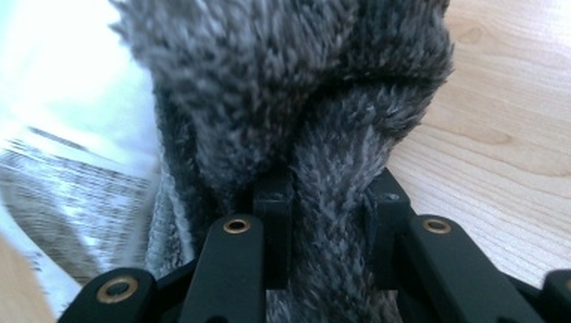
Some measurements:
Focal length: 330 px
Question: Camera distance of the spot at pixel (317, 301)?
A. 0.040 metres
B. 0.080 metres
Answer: B

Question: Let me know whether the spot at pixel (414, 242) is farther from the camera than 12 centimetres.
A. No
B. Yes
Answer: A

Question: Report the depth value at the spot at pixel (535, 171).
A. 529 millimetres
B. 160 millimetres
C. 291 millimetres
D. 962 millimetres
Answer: B

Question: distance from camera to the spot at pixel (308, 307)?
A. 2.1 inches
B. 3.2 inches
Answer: B

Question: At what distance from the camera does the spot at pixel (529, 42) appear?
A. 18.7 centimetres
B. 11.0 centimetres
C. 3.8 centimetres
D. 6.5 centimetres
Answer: A

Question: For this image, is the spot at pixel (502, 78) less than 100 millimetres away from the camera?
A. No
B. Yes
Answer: A

